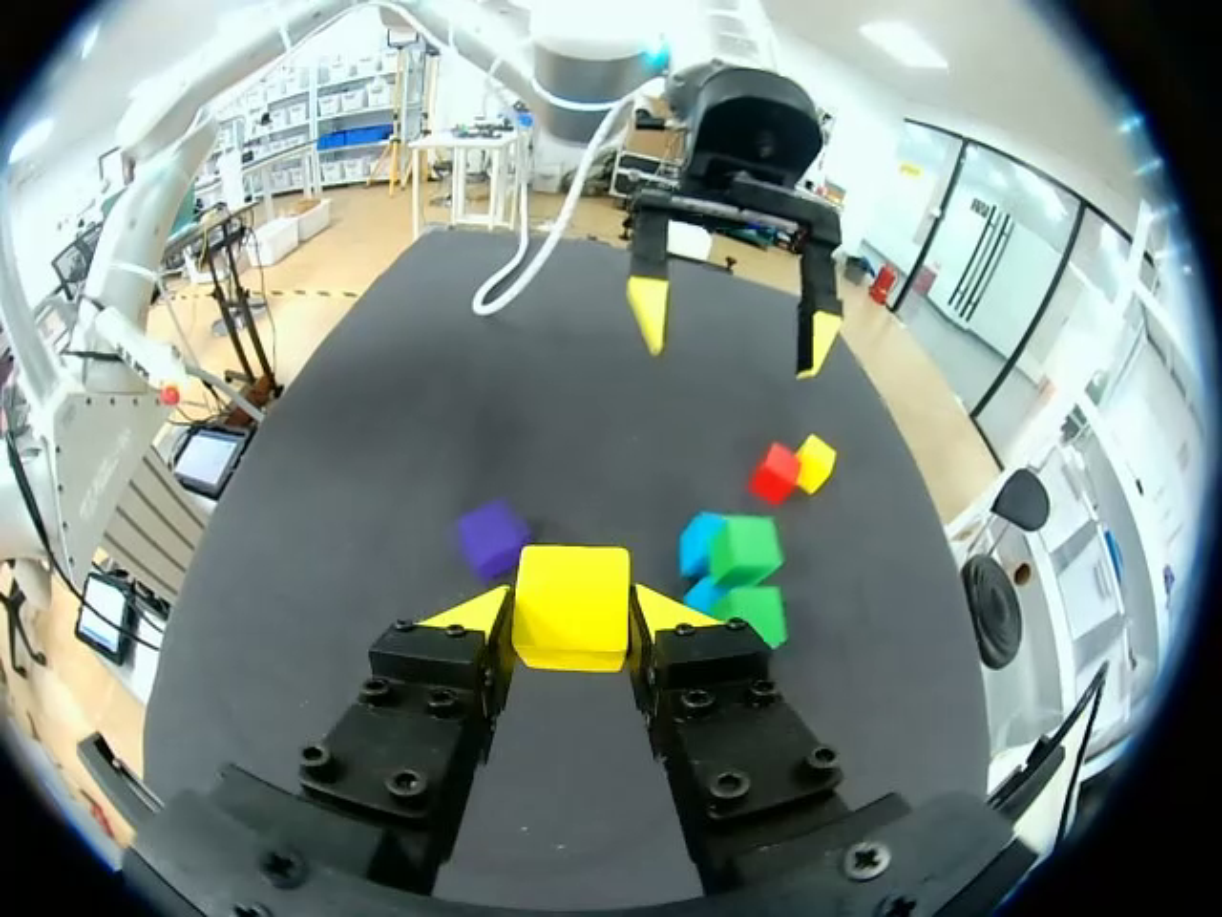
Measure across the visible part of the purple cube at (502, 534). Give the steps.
Physical size ≈ 3.8 cm
Edges: (464, 554), (526, 523)
Apparent size = √((526 − 464)² + (554 − 523)²) = 69 px
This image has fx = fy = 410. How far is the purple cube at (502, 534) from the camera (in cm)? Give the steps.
Depth = focal length × physical size / apparent size = 410 × 3.8 / 69 = 22.6 cm
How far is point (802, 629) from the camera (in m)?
0.225
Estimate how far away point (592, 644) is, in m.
0.089
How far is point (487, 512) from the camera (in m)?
0.218
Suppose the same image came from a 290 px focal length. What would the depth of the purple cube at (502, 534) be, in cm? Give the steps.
Depth = focal length × physical size / apparent size = 290 × 3.8 / 69 = 16.0 cm
